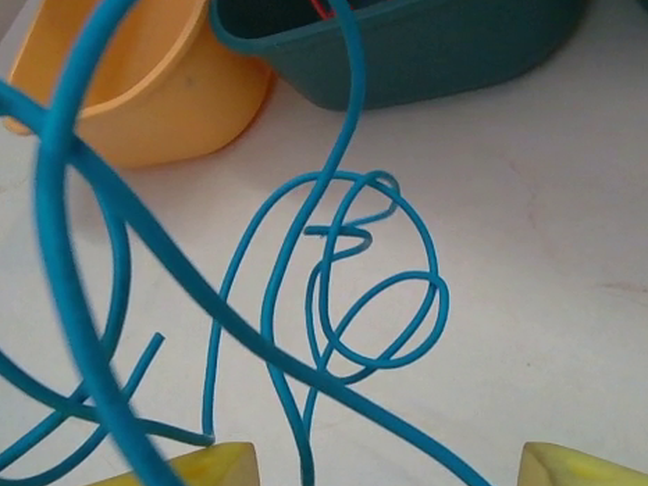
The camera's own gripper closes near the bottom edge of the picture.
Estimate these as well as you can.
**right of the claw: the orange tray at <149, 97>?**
No

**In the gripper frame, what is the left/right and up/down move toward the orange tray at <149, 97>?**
You'd move 0.110 m left and 0.033 m up.

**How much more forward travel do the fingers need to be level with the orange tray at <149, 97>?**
About 0.191 m along the axis.

